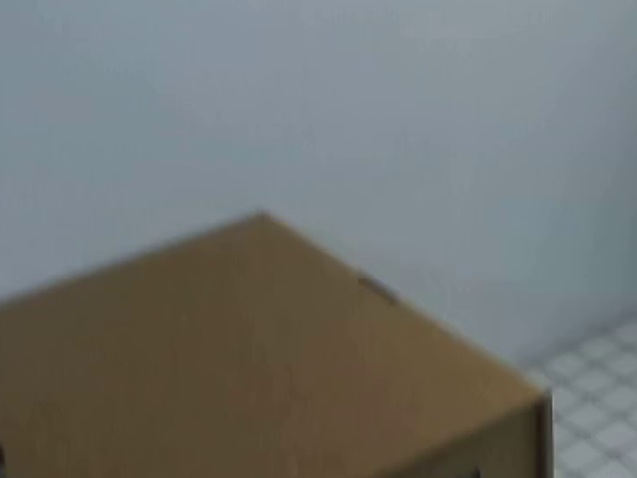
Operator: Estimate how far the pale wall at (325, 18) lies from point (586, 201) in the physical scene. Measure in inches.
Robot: 14 in
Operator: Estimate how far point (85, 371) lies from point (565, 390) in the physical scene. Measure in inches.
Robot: 20 in
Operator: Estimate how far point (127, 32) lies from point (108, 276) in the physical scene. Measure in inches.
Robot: 7 in
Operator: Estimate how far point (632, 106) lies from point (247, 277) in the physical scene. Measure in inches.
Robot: 18 in
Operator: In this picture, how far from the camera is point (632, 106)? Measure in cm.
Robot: 101 cm
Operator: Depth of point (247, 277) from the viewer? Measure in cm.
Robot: 78 cm
